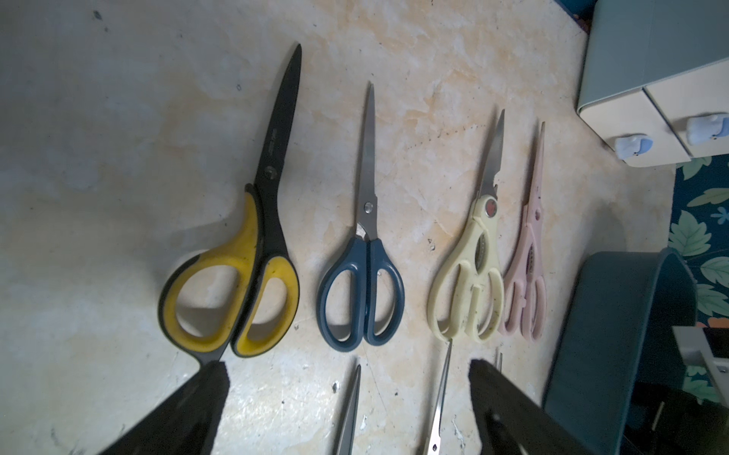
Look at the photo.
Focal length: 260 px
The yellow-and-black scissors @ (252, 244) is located 3.2 in from the end effector's fingertips.
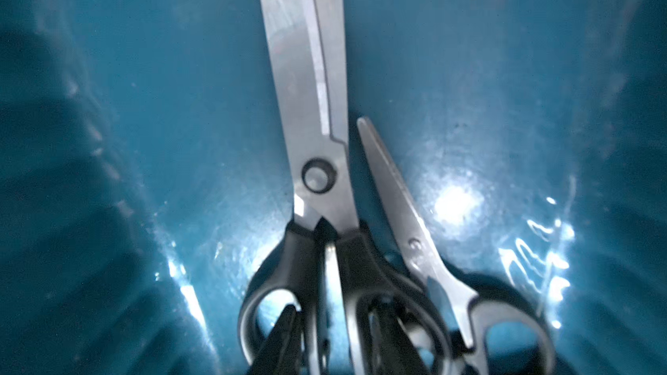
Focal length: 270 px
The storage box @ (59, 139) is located 3.7 in from the end effector's fingertips.
